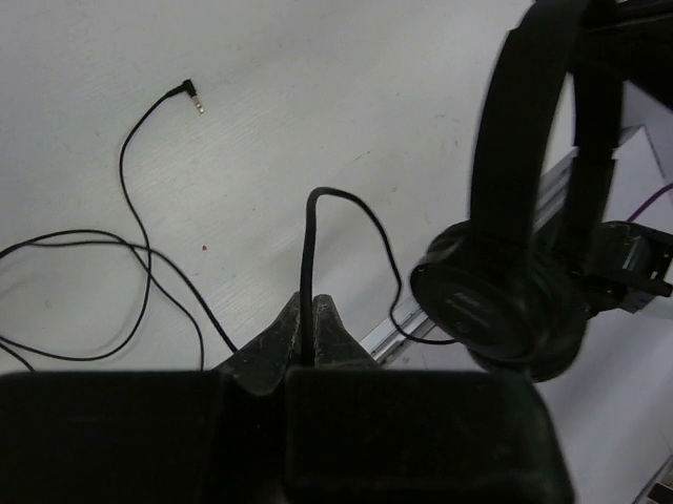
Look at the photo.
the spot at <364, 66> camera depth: 0.418 metres
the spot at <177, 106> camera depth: 0.349 metres
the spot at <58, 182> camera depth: 0.316 metres
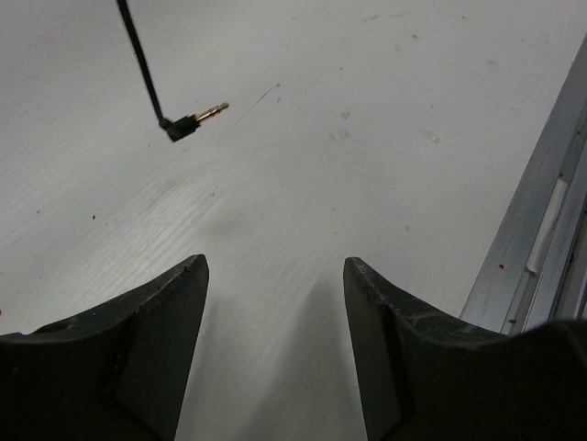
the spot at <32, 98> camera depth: 0.212 metres
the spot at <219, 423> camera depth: 0.141 metres
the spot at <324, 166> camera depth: 0.201 metres
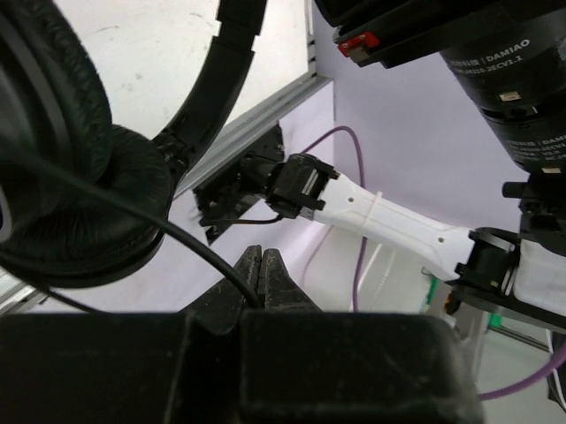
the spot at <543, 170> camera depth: 0.181 metres
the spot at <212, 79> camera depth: 0.179 metres
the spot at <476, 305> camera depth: 0.417 metres
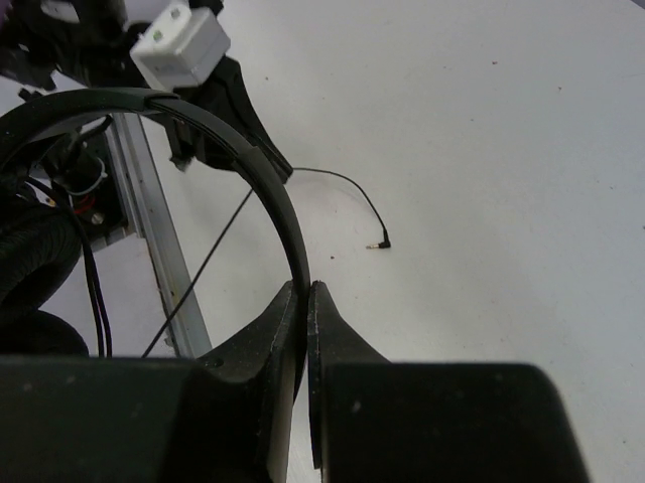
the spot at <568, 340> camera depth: 0.385 metres
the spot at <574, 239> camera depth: 0.423 metres
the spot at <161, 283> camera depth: 0.497 metres
